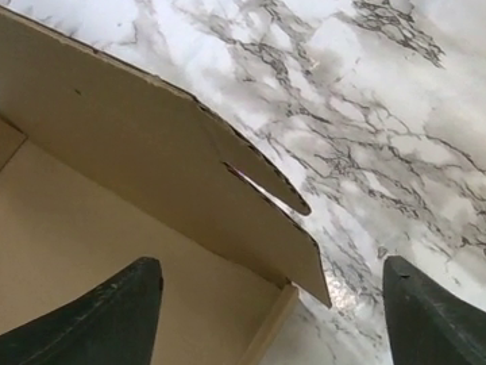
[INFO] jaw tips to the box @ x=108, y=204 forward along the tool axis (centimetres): 11.4
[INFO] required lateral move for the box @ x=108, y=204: left
